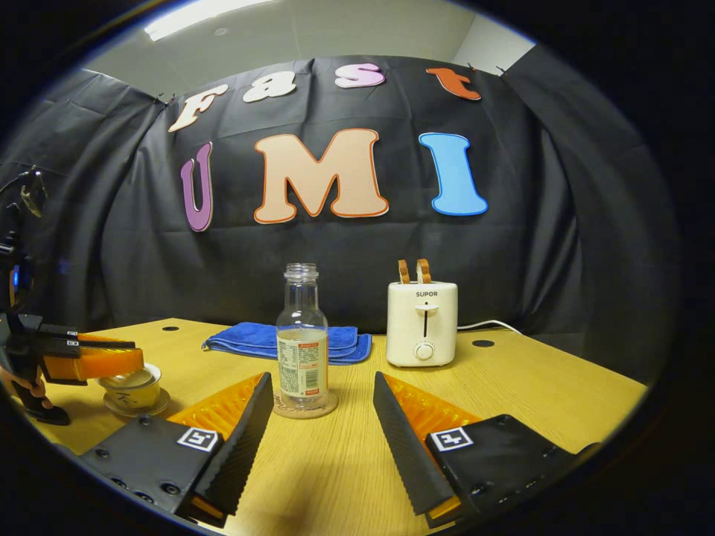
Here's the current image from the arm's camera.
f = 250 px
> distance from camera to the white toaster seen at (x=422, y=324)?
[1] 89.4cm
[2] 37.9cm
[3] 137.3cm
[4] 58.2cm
[2]
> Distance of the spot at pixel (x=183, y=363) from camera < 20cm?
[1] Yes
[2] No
[2]
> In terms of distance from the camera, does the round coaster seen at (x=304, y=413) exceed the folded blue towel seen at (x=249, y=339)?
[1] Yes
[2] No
[2]
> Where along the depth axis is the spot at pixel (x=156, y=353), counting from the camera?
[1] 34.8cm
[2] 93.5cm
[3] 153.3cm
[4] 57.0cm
[1]
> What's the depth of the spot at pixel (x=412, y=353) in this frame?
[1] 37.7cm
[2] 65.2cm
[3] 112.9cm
[1]
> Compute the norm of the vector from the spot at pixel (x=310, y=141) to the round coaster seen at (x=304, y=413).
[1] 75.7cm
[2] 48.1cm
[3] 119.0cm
[1]
